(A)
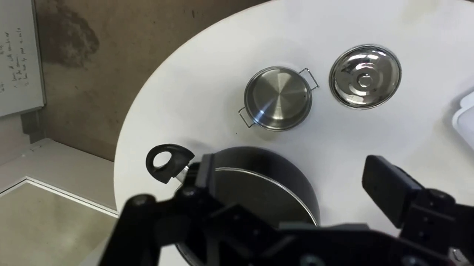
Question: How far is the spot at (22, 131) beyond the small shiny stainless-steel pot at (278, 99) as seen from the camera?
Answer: Roughly 1161 mm

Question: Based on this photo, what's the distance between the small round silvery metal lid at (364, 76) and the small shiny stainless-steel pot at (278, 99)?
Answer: Roughly 129 mm

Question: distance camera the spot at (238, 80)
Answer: Roughly 459 mm

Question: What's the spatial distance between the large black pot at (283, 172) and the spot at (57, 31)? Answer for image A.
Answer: Roughly 1597 mm

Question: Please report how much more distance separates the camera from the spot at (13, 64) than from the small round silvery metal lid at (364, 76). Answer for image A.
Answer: Roughly 1017 mm

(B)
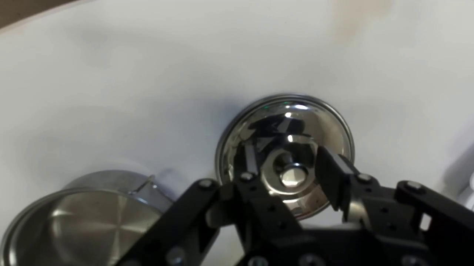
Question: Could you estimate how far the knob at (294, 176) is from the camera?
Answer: Roughly 172 mm

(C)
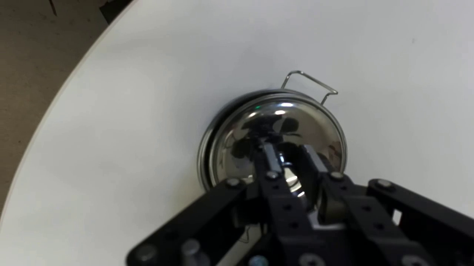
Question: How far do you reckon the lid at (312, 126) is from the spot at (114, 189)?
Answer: Roughly 165 mm

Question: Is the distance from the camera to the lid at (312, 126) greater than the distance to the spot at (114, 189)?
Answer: No

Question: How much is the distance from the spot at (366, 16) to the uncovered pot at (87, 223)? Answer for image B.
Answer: Roughly 221 mm

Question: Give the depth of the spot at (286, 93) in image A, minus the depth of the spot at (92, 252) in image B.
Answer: 243 mm

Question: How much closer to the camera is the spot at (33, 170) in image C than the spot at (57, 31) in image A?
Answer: 1251 mm

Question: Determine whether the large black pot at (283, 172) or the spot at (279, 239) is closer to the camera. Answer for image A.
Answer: The spot at (279, 239)

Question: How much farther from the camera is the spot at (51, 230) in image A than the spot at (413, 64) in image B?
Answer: 1135 mm

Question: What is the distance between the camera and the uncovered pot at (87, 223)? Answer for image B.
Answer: Roughly 182 mm

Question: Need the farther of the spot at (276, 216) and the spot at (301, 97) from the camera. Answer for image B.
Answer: The spot at (301, 97)

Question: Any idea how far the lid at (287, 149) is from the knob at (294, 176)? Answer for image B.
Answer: Roughly 18 mm

